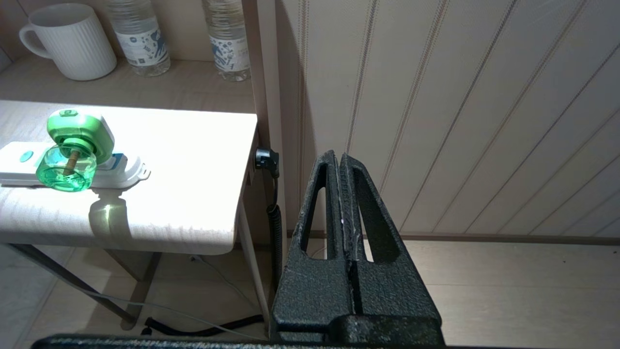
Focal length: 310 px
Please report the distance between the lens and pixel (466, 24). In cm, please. 50 centimeters
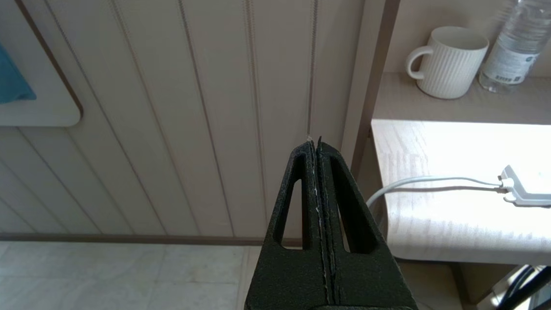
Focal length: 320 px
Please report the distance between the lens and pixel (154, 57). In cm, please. 62 centimeters
